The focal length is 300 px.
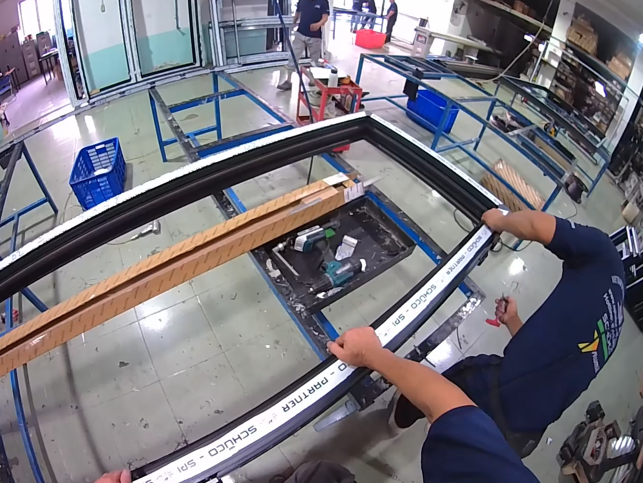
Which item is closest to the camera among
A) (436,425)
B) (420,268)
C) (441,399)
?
(436,425)

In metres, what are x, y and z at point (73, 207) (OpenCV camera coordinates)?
(-2.159, -0.305, 1.941)

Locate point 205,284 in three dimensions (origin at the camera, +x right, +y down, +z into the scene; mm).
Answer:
(-721, 268, 1753)

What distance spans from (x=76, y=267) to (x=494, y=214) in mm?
2484

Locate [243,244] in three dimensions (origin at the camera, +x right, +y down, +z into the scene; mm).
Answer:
(-243, 10, 909)

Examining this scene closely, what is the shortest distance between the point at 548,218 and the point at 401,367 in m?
0.601

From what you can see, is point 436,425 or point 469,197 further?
point 469,197

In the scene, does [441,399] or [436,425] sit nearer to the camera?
[436,425]

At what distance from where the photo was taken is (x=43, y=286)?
4.686ft

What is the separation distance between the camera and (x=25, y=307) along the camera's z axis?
1.247 m

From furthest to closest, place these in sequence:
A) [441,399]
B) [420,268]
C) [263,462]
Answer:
[420,268]
[263,462]
[441,399]

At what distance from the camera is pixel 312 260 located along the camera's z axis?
1.057 m

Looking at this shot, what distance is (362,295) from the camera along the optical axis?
1.854 metres

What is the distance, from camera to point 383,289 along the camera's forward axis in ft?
6.169

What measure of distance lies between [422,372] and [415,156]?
1.169m

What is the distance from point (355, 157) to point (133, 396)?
2953mm

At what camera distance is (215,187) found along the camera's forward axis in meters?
1.060

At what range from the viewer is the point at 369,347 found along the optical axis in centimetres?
60.8

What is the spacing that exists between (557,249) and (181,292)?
187.4 cm

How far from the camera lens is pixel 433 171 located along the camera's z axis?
135.7cm

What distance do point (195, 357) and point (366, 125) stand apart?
60.31 inches

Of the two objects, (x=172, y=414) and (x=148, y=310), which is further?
(x=148, y=310)

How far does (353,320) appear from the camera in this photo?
167.9 cm
